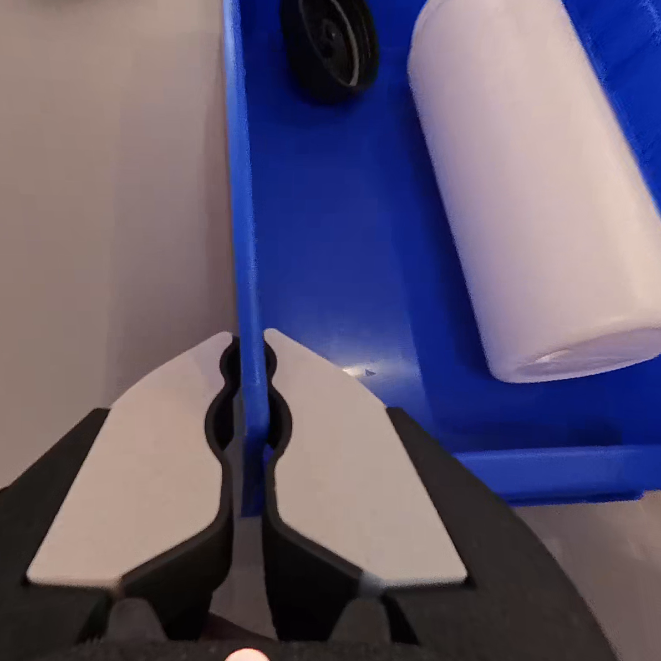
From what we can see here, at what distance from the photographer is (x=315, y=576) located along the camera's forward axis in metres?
0.065

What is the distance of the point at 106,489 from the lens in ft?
0.224

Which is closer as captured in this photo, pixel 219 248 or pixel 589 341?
pixel 589 341

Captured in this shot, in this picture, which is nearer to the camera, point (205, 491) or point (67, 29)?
point (205, 491)

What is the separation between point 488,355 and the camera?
0.216 metres

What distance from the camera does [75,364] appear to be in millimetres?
173

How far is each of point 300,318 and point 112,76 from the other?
0.573 feet

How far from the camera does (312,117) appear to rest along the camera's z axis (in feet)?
0.880

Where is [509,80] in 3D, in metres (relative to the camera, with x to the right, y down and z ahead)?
(0.073, -0.105, 0.219)

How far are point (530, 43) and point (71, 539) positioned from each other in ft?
0.838

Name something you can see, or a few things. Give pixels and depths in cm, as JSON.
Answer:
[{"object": "white bottle", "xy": [539, 171], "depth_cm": 20.5}, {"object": "black lid", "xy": [329, 30], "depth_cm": 25.9}]

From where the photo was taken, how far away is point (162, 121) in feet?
0.791

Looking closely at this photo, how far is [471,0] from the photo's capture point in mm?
235

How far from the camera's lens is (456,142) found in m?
0.231

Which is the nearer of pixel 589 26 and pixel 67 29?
pixel 67 29

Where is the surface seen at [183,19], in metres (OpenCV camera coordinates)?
(-0.092, -0.187, 0.278)

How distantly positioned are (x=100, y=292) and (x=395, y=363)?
0.140m
